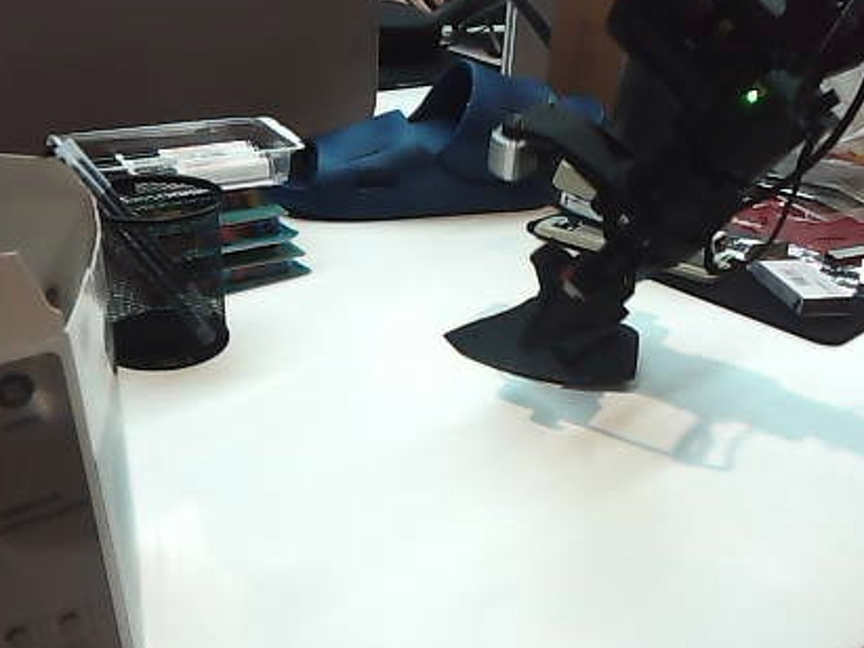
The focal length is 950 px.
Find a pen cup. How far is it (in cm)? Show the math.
Position in the image: (160, 219)
Edge pixels: (159, 177), (168, 366)
Size in the image = sqrt((168 - 159)^2 + (366 - 177)^2) = 189 px
True size: about 12.3 cm
Depth = focal length * true size / size in the image = 950 * 12.3 / 189 = 61.8 cm
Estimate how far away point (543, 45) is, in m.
1.046
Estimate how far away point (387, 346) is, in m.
0.629
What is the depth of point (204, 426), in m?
0.538
